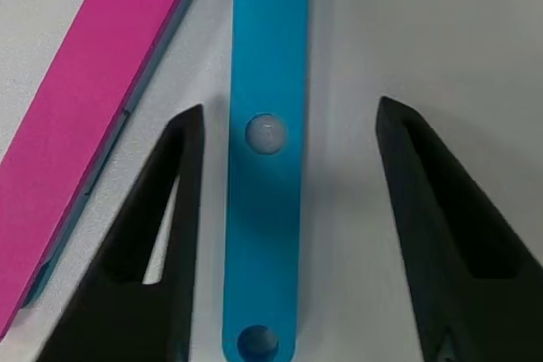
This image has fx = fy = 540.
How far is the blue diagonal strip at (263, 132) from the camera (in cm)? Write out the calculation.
Actual size ≈ 1.8 cm
Endpoints: (229, 132), (305, 134)
Apparent size = √((305 - 229)² + (134 - 132)²) = 76 px
Distance from the camera = focal length · actual size / apparent size = 540 · 1.8 / 76 = 12.8 cm
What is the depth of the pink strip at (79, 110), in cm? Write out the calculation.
Actual size ≈ 2.1 cm
Endpoints: (37, 89), (119, 131)
Apparent size = √((119 - 37)² + (131 - 89)²) = 92 px
Distance from the camera = focal length · actual size / apparent size = 540 · 2.1 / 92 = 12.3 cm
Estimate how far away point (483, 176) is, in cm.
13.2
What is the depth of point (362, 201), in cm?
13.3
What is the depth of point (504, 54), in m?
0.132
